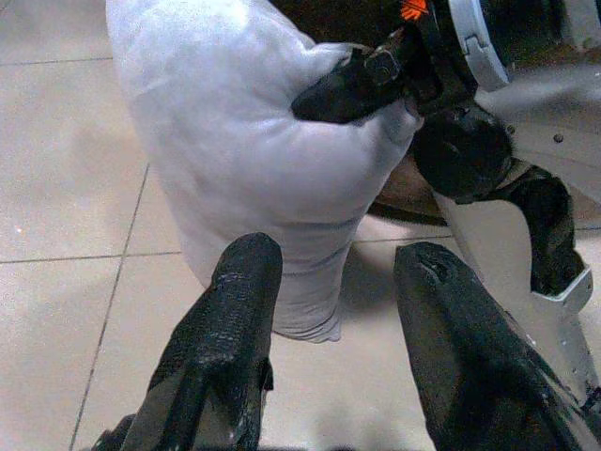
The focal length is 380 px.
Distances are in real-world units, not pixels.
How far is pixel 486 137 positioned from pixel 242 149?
0.174 metres

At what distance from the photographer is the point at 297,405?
46.6 centimetres

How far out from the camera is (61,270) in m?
0.581

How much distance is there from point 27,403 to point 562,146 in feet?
2.047

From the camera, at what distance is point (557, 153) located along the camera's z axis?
0.251 metres

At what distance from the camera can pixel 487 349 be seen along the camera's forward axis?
0.061 meters

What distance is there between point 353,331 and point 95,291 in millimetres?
377

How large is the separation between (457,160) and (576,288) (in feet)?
0.535

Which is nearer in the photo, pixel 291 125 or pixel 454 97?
pixel 454 97

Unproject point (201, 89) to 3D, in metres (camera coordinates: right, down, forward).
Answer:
(-0.072, -0.093, 0.264)

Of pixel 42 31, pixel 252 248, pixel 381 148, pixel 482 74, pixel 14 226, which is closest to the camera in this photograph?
pixel 252 248

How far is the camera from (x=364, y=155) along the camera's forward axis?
260mm

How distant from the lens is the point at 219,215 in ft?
1.108

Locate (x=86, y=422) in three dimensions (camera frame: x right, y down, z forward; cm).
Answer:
(-26.6, 23.9, 46.3)

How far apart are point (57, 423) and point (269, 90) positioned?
0.476 meters

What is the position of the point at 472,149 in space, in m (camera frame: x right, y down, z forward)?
(0.123, -0.056, 0.286)

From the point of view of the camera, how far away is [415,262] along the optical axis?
0.278ft

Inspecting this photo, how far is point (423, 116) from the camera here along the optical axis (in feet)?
0.739

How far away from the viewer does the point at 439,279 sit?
76 mm

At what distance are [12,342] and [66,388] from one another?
112 mm

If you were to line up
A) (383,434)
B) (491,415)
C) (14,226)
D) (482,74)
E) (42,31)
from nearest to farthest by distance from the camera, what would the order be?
(491,415), (482,74), (383,434), (14,226), (42,31)

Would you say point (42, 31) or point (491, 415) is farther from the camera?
point (42, 31)
